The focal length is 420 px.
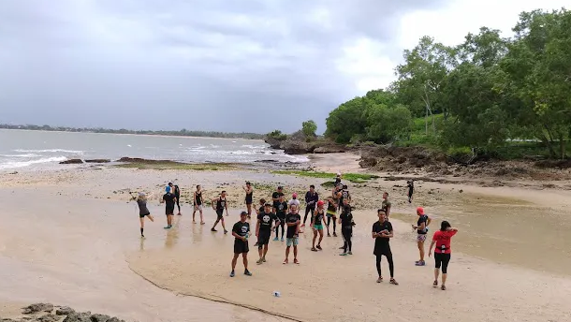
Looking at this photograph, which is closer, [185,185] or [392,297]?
[392,297]

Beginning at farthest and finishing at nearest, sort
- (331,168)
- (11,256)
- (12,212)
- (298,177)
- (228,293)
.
(331,168) > (298,177) > (12,212) > (11,256) > (228,293)

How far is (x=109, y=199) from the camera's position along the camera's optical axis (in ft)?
74.4

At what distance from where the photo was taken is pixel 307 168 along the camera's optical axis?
1842 inches

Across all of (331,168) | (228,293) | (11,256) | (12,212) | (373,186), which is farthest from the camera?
(331,168)

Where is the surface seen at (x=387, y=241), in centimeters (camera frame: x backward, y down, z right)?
(-997, 193, 243)

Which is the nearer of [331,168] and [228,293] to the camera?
[228,293]

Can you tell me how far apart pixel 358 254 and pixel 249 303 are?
5011 mm

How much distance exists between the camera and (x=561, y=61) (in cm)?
2861

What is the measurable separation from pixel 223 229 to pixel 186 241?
6.18 feet

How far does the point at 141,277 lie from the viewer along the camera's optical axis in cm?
1027

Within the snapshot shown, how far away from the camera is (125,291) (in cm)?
930

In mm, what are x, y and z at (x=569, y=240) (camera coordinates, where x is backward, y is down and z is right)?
(-14382, 2770, 9943)

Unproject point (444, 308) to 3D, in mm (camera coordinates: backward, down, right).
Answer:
(-8326, 2953, 3179)

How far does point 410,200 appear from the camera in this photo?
22.2m

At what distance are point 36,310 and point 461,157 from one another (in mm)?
38564

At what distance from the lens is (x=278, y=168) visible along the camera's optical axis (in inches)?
1804

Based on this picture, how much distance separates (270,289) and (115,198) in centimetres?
1621

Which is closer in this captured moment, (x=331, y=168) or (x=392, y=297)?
(x=392, y=297)

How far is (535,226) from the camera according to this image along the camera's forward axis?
16.8 m

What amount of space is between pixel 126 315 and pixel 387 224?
5.86 meters

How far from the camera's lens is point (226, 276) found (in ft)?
33.7

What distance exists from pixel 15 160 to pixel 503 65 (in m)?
52.7
